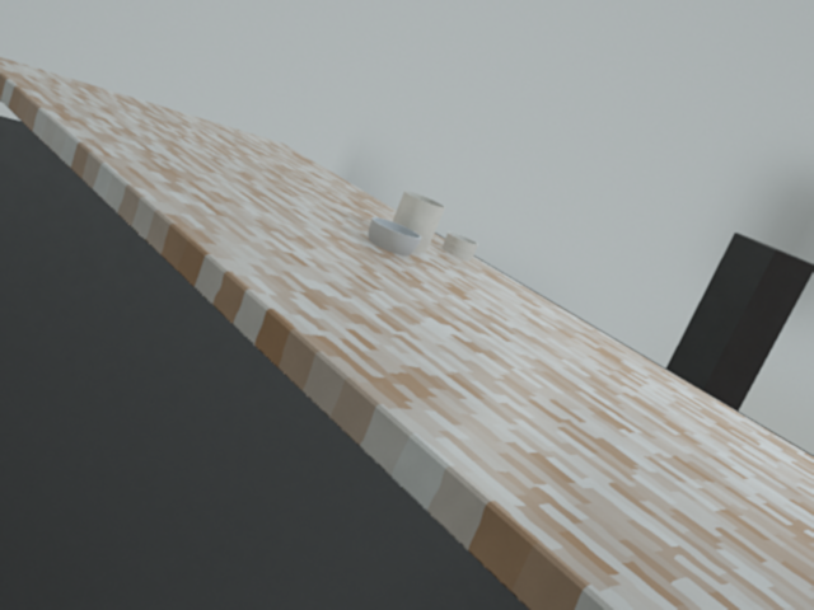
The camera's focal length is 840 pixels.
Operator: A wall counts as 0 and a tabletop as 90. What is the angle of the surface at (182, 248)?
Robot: About 0 degrees.
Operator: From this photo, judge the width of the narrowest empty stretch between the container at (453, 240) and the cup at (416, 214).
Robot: About 2.2 inches.
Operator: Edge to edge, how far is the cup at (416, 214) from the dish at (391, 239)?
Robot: About 0.3 inches.
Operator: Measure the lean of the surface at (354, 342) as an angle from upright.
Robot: About 90 degrees.
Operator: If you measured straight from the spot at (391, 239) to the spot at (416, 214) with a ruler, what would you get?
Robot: About 2.9 inches.
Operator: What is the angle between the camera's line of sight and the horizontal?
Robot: About 13 degrees.
